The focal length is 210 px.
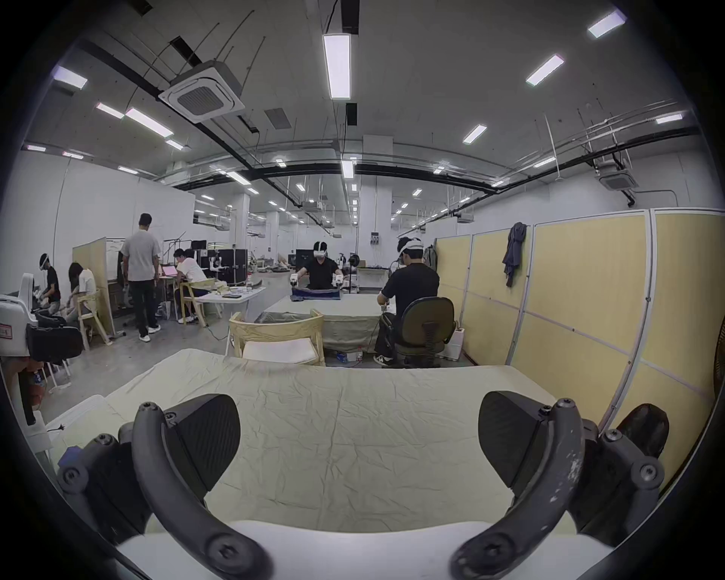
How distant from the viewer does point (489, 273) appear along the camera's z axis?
1850mm

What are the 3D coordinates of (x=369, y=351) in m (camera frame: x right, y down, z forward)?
(0.067, 0.600, 2.061)

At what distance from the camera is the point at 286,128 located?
523.5 centimetres

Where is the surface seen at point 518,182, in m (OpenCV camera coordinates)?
(4.565, -3.188, 4.688)

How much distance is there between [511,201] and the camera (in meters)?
6.853

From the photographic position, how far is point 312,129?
5.432m

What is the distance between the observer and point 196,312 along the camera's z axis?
2.538 metres

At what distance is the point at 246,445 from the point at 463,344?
2.306 metres

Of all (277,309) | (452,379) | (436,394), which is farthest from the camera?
(277,309)

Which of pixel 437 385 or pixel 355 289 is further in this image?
pixel 355 289

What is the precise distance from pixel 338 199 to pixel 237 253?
4368 millimetres

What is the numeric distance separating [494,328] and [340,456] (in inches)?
68.62

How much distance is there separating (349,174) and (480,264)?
4.584 meters

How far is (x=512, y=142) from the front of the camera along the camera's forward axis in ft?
15.526

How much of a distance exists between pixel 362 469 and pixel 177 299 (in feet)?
12.168

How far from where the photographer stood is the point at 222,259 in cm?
550.9

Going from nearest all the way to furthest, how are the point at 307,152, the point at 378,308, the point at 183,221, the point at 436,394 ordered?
1. the point at 436,394
2. the point at 378,308
3. the point at 183,221
4. the point at 307,152

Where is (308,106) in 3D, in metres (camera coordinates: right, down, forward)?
(-1.480, -4.982, 4.259)

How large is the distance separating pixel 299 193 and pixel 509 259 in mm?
8290

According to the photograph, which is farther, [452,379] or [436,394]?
[452,379]

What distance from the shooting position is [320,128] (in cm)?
541.5

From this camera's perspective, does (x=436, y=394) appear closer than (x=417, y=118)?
Yes

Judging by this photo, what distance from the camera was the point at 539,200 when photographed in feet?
18.231
